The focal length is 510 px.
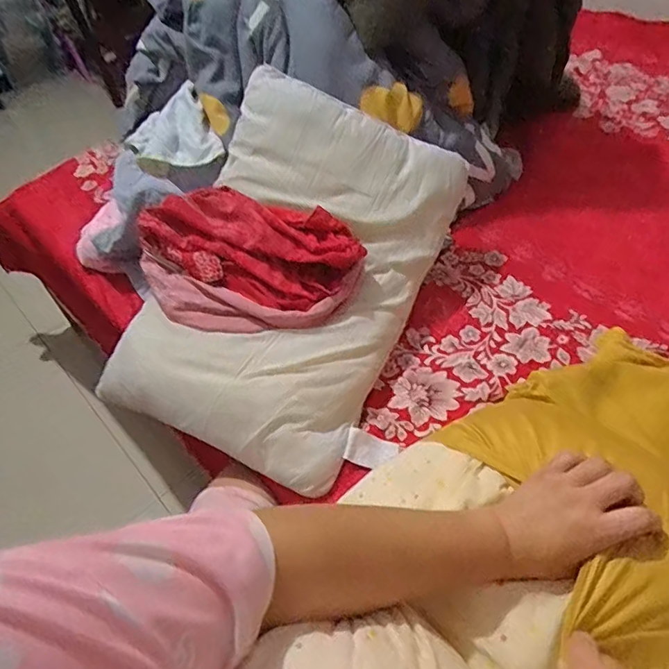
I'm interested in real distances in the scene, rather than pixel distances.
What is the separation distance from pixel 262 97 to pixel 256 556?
29.76 inches

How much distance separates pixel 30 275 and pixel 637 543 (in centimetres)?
163.1

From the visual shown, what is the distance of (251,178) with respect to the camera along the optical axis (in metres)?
0.824

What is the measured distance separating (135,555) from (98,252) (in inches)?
33.23

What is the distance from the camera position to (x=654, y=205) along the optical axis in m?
1.038

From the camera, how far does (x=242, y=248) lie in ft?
2.598

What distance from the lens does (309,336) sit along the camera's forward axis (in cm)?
76.5

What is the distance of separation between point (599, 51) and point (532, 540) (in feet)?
5.015

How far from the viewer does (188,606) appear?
0.934 ft

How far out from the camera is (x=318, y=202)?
806mm

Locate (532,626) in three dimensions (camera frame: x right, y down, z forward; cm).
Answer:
(16.4, 24.1, 41.9)

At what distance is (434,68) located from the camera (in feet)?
3.115

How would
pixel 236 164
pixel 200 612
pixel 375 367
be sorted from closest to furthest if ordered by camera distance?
pixel 200 612 → pixel 375 367 → pixel 236 164

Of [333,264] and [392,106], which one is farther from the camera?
[392,106]

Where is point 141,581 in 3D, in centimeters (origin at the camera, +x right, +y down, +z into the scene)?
(-10.5, 13.4, 27.6)

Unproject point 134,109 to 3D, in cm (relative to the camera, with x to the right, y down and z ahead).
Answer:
(-47.3, -53.4, 120.2)

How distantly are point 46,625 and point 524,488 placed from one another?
0.387 m

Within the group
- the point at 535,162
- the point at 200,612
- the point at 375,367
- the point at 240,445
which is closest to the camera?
the point at 200,612

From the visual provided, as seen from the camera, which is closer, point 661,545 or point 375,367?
point 661,545

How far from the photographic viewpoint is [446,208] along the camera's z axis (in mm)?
860

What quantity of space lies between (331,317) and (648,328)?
1.704 ft

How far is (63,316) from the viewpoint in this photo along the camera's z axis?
1.613m

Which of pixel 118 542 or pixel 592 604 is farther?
pixel 592 604
